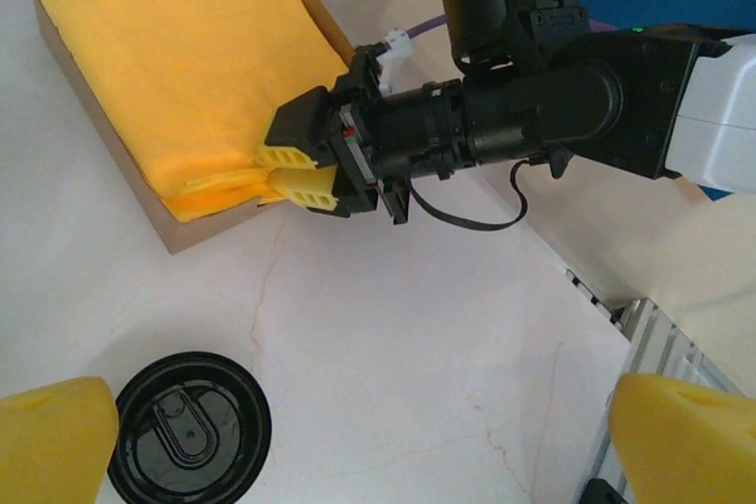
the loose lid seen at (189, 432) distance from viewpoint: 28.9cm
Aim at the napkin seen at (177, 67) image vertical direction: up
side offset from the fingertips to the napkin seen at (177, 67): left by 13.7cm
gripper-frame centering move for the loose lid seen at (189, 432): left by 9.9cm, down by 16.7cm
